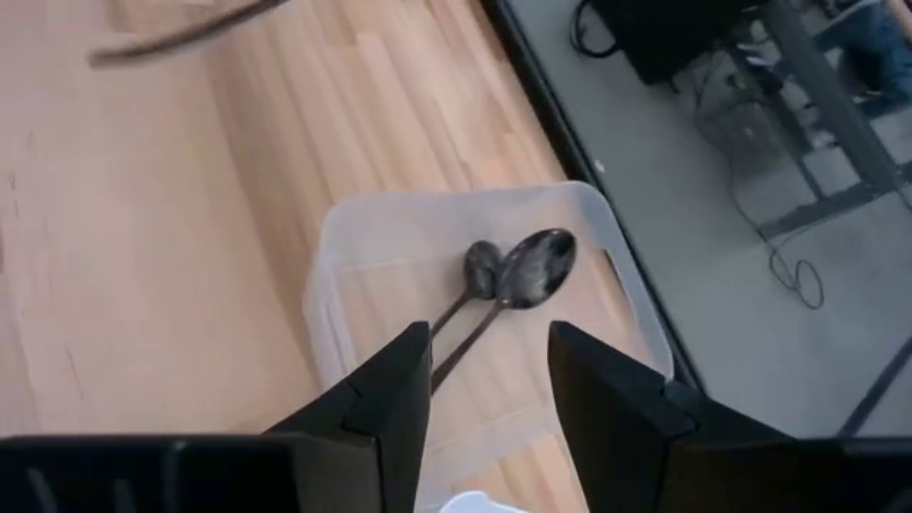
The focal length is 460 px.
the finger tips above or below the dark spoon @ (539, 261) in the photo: below
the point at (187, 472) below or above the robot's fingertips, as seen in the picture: below
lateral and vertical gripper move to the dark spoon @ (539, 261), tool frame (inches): right by 2.0; down by 2.3
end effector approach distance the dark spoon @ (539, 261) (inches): 8.0
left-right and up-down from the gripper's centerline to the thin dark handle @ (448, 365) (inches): left by 0.5; down by 4.6
